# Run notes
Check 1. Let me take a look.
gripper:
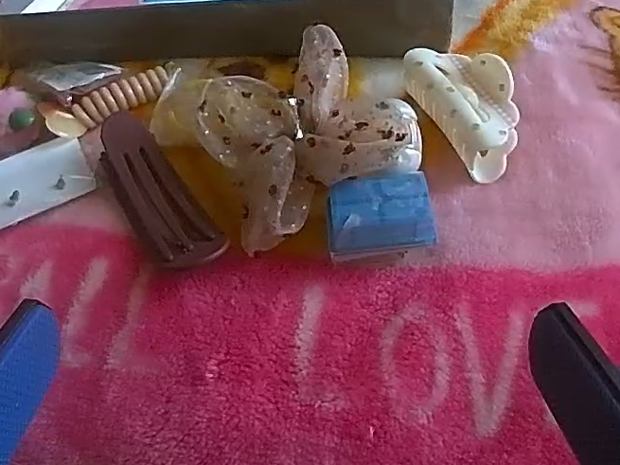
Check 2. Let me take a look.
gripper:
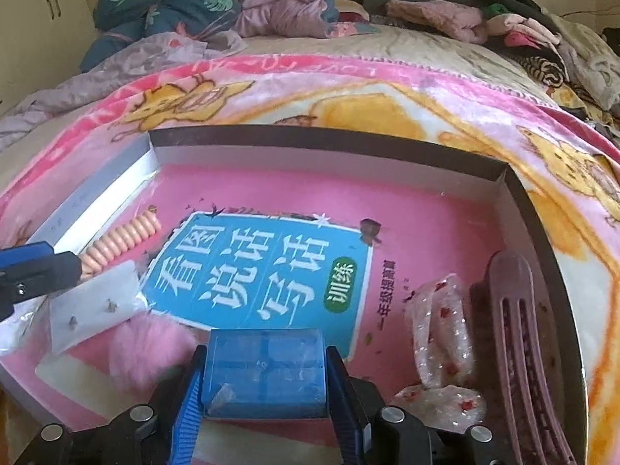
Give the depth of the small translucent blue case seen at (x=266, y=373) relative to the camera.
About 4.0 inches.
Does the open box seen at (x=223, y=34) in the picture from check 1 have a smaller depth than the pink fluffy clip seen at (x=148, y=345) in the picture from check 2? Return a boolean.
False
